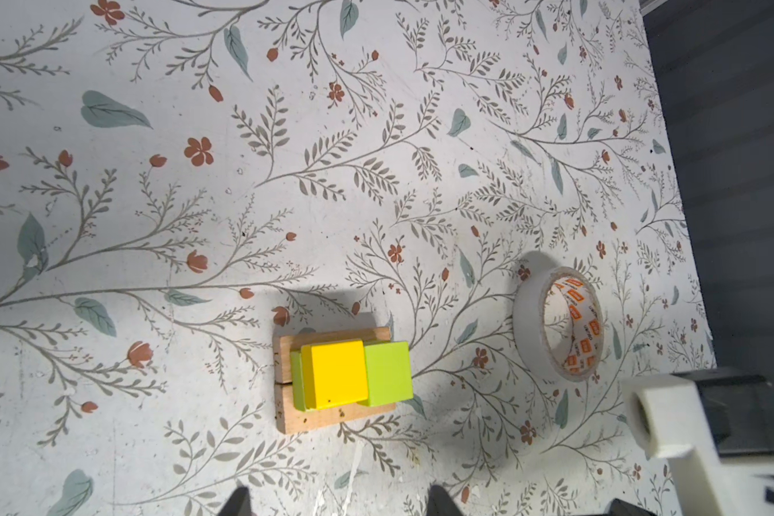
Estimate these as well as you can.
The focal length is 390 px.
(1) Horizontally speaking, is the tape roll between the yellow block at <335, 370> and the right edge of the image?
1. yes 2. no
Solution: 1
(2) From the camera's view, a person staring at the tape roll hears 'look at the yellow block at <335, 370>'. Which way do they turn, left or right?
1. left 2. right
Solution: 1
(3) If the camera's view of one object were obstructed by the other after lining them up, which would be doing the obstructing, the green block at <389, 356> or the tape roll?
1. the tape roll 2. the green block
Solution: 2
